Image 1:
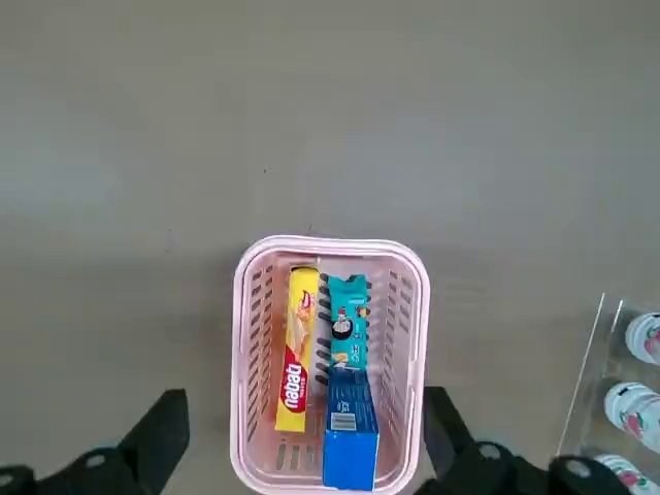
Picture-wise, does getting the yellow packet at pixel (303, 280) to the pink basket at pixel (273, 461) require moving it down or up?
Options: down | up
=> down
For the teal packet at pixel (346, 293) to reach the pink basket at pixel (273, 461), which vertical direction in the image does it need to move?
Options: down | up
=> down
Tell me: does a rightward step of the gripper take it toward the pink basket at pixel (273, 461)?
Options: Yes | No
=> No
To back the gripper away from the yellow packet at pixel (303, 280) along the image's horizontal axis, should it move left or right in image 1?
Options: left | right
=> right
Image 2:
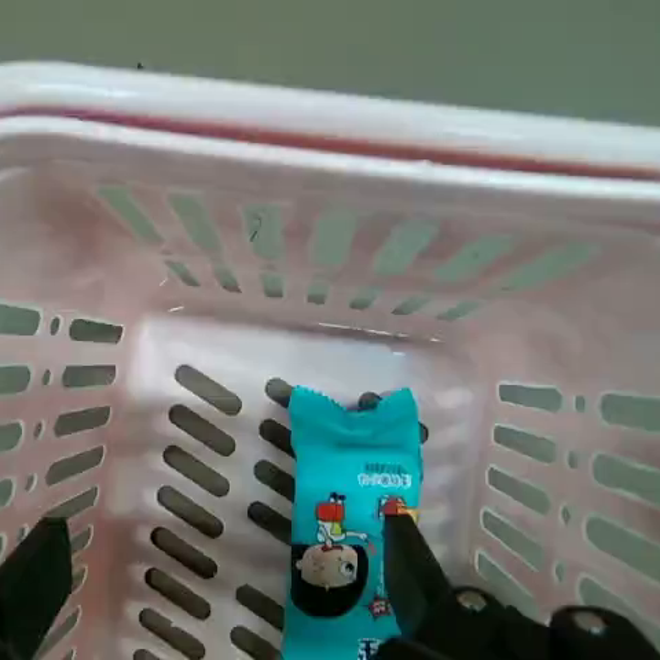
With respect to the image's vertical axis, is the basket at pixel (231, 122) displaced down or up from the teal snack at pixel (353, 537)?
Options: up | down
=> up
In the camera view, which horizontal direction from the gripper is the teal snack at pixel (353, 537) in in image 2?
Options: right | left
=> right
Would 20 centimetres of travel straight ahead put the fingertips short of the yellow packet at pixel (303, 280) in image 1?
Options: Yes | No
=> Yes
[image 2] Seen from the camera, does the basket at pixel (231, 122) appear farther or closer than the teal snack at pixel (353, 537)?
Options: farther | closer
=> closer
